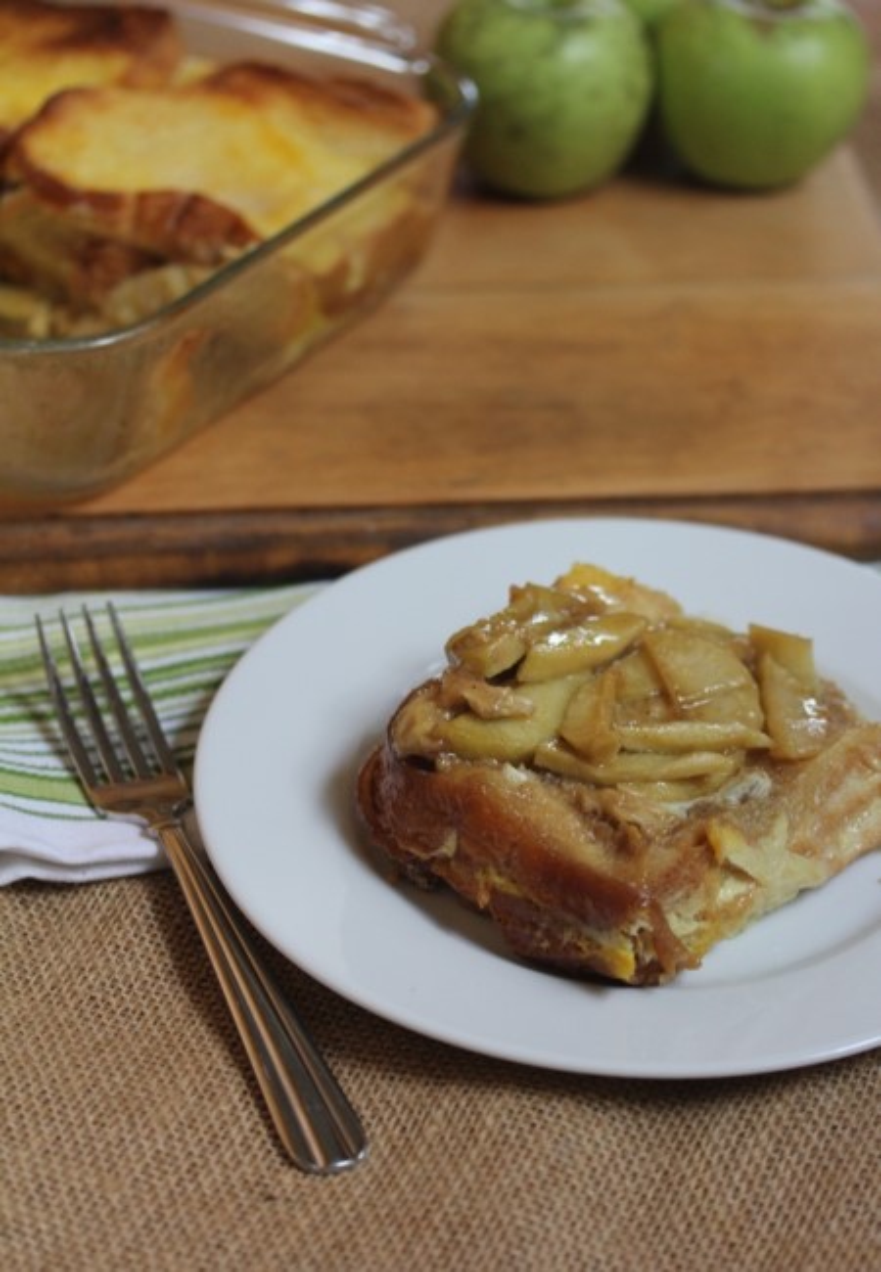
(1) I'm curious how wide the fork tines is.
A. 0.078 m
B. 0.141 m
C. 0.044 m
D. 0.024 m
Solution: D
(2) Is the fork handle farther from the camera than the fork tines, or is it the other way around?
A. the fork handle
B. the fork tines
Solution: B
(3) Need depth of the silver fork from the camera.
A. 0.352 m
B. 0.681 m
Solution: B
